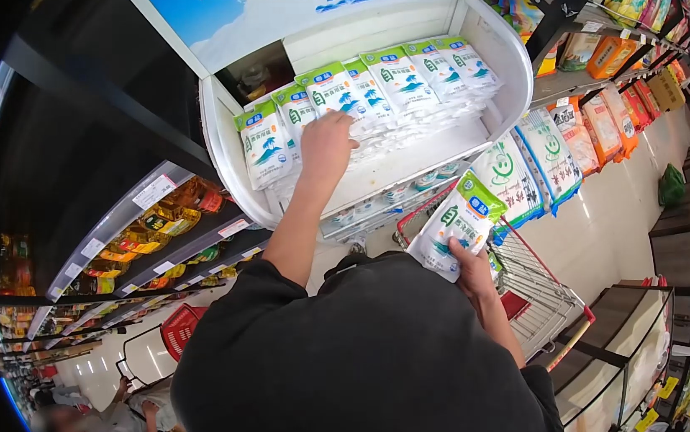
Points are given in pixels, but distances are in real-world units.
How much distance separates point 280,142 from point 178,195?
34.0 centimetres

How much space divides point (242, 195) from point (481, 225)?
401 mm

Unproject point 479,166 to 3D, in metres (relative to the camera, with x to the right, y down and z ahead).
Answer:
(0.587, -0.217, 1.004)

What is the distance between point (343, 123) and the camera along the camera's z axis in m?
0.417

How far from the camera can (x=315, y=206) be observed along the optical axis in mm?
408

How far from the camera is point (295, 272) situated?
420 millimetres

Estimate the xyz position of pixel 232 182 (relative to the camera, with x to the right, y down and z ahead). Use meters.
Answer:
(-0.176, -0.052, 0.374)

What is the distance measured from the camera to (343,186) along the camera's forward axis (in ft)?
2.123

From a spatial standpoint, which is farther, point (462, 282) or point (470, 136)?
point (470, 136)

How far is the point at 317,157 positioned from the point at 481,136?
1.598 ft

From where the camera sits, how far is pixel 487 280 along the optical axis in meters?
0.387

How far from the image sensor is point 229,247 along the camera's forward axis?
112.2 centimetres

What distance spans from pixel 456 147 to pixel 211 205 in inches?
27.10

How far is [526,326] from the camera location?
75.4 centimetres

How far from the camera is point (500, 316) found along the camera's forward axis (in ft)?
1.264

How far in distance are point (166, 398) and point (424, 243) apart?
1.224m

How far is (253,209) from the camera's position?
1.358ft

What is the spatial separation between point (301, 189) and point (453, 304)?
0.995 ft

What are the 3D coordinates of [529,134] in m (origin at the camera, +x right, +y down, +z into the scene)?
(0.915, -0.414, 0.994)
